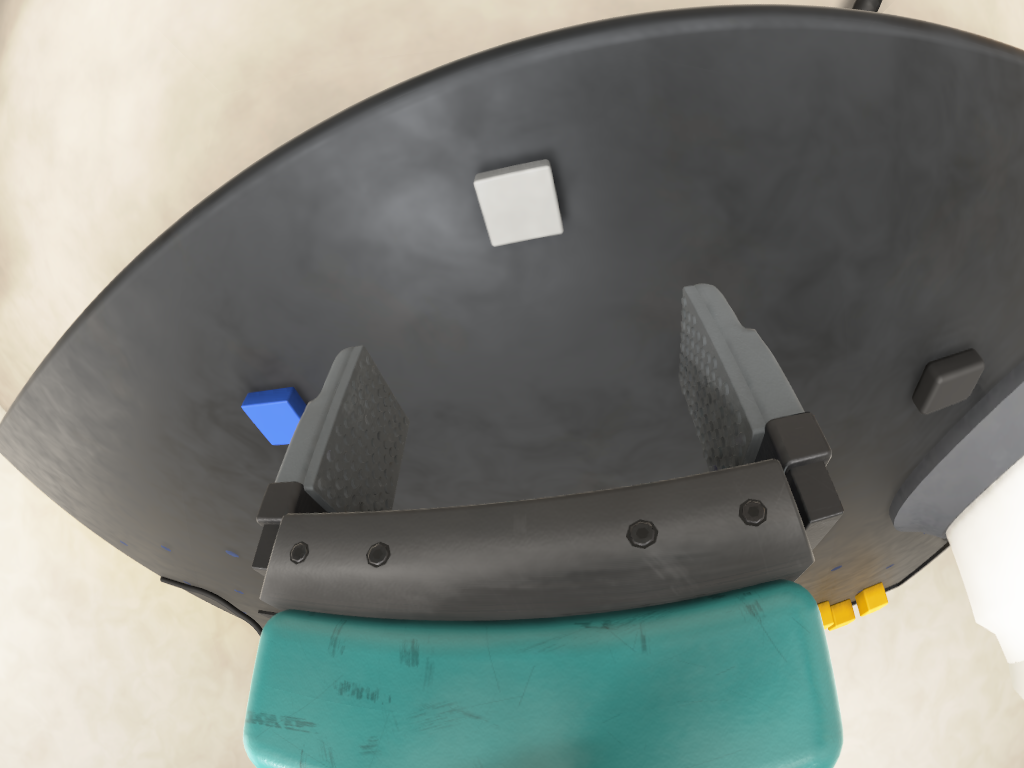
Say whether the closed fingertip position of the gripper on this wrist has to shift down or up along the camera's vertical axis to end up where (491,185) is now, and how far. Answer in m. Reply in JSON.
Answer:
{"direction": "up", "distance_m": 0.093}

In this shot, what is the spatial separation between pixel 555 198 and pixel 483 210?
0.124ft

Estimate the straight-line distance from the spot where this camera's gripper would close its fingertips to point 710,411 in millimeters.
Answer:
56

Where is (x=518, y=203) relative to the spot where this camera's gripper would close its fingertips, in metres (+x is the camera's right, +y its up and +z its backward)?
(-0.002, 0.086, -0.075)

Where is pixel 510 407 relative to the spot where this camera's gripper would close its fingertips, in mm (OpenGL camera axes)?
(-6, -26, -209)

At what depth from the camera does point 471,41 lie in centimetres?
70.0

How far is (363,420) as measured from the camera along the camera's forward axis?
4.69 inches

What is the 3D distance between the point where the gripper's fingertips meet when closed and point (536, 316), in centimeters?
15.0

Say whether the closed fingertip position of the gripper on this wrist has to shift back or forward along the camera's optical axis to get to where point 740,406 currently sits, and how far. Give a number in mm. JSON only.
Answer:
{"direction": "back", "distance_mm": 52}

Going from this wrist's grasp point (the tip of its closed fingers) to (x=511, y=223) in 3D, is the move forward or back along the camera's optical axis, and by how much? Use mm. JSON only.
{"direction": "forward", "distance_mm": 84}

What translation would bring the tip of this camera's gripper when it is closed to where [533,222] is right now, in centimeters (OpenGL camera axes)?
(0.6, 7.8, -8.3)

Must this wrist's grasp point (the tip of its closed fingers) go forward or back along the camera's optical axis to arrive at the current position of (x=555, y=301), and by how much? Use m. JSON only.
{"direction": "forward", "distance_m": 0.136}

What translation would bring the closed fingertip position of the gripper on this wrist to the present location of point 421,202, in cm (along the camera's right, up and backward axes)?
(-5.6, 9.4, -8.9)

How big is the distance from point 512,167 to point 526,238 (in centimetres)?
3.9

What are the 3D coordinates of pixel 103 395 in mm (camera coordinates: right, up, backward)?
(-492, -14, -347)

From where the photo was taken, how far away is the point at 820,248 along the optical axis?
22.4 cm

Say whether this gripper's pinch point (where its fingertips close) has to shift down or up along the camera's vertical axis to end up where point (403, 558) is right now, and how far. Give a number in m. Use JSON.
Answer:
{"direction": "down", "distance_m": 0.036}

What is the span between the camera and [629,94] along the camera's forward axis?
17.4 centimetres

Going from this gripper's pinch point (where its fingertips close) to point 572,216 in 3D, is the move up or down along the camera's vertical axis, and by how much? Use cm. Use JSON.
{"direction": "up", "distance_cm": 8.7}

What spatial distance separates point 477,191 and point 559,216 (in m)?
0.045
